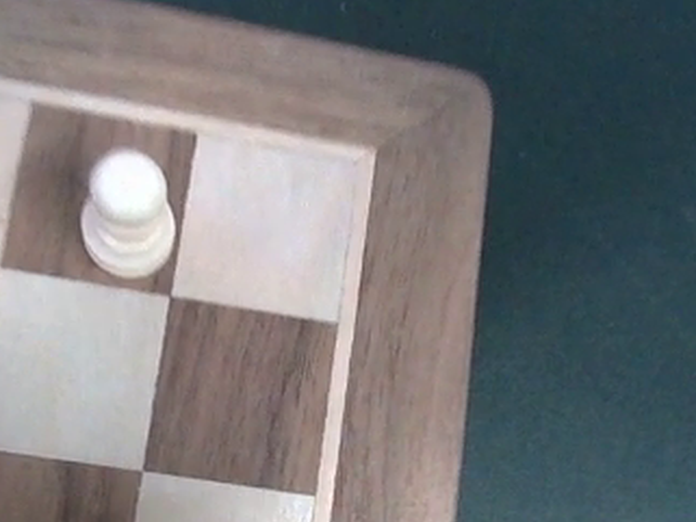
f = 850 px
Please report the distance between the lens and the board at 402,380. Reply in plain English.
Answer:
The z-distance from the camera to the board at 402,380 is 152 mm.
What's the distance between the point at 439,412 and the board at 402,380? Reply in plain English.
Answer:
The distance from the point at 439,412 to the board at 402,380 is 9 mm.
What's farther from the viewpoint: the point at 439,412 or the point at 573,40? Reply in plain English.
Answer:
Comparing the point at 573,40 and the point at 439,412, the more distant object is the point at 573,40.
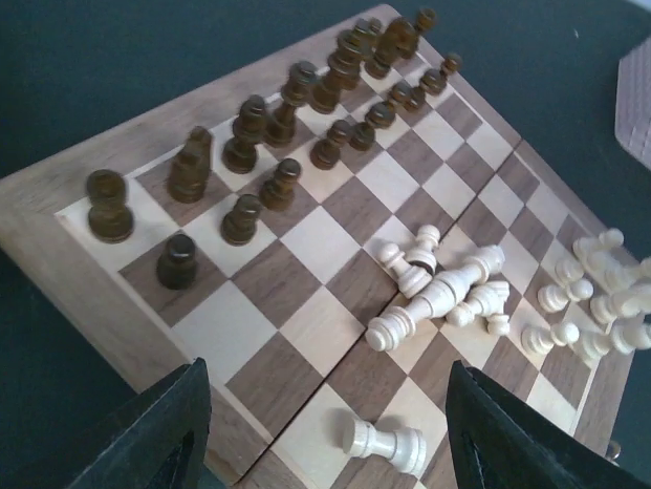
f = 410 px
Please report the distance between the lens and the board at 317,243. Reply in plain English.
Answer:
The z-distance from the camera to the board at 317,243 is 197 mm.
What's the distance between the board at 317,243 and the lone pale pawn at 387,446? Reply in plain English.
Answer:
The distance from the board at 317,243 to the lone pale pawn at 387,446 is 92 mm.
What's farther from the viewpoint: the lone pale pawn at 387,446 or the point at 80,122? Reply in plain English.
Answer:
Comparing the point at 80,122 and the lone pale pawn at 387,446, the more distant object is the point at 80,122.
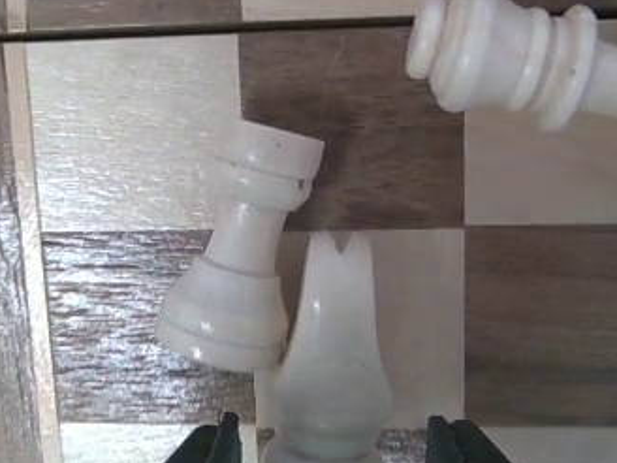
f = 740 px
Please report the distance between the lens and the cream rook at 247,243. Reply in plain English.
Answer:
The z-distance from the camera to the cream rook at 247,243 is 94 mm.
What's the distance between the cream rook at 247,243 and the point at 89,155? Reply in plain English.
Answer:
The distance from the cream rook at 247,243 to the point at 89,155 is 29 mm.
